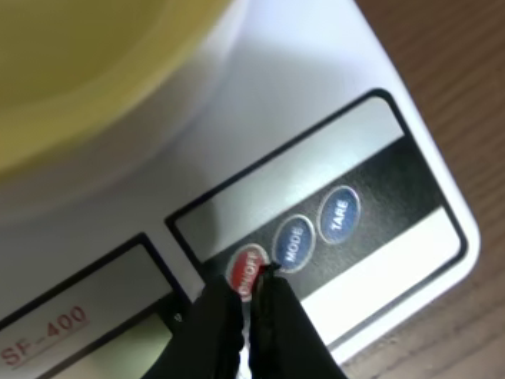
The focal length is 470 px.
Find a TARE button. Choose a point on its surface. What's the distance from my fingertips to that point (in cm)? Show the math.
Where the fingertips would meet: at (246, 308), depth: about 9.5 cm
TARE button: at (341, 213), depth: about 12.5 cm
Forward = object depth - fingertip depth = 12.5 - 9.5 = 3.0 cm
Right of the fingertips: about 2.5 cm
Down from the fingertips: about -1.5 cm
Total distance = sqrt(forward^2 + right^2 + down^2) = sqrt(3.0^2 + 2.5^2 + (-1.5)^2) = 4.2 cm
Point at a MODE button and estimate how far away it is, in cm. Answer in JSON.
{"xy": [291, 240], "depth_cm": 12.3}
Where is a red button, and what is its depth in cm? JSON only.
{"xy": [245, 268], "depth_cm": 12.1}
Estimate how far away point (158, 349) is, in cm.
11.9
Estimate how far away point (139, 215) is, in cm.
11.6
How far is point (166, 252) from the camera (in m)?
0.118
